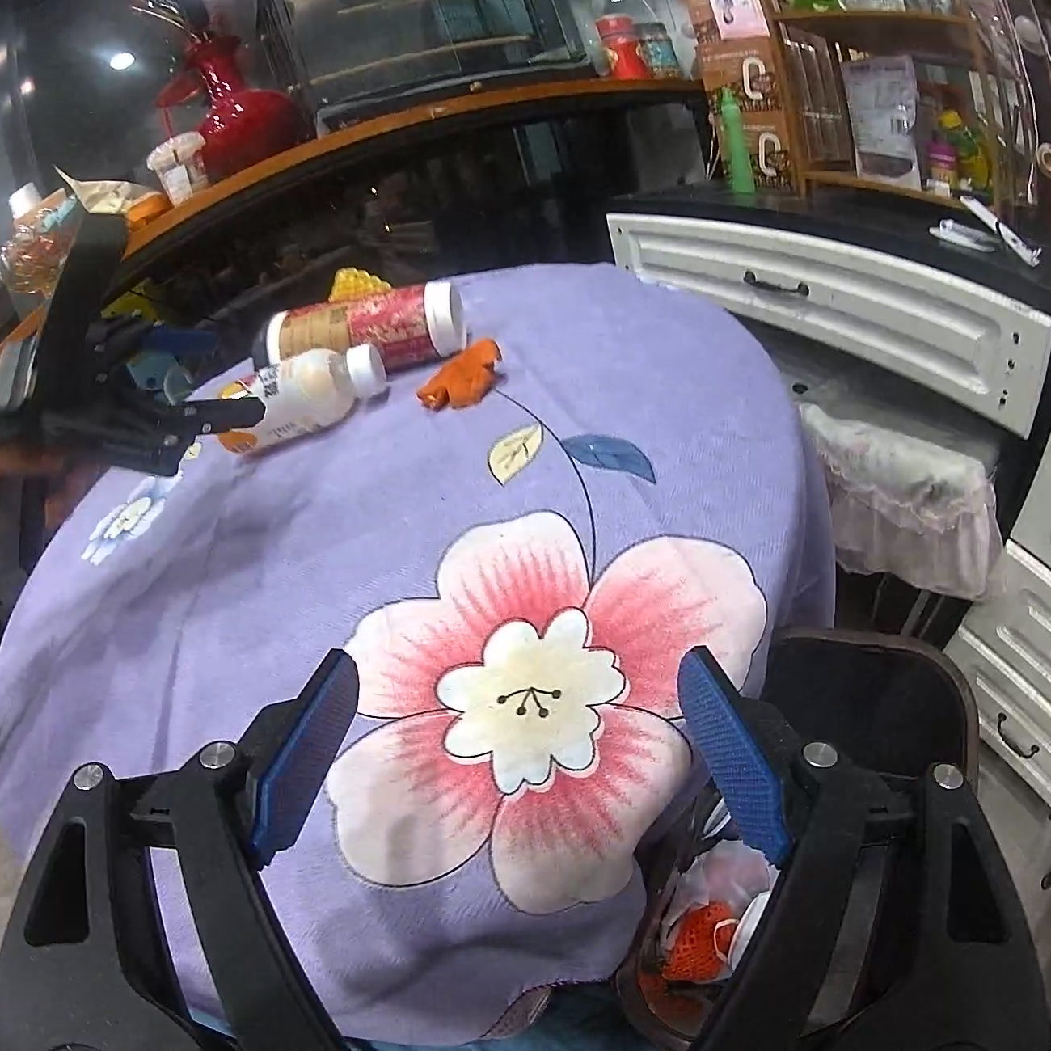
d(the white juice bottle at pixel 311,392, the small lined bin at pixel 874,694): 49.1 centimetres
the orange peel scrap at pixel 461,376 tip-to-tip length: 6.0 centimetres
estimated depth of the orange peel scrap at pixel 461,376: 32.0 centimetres
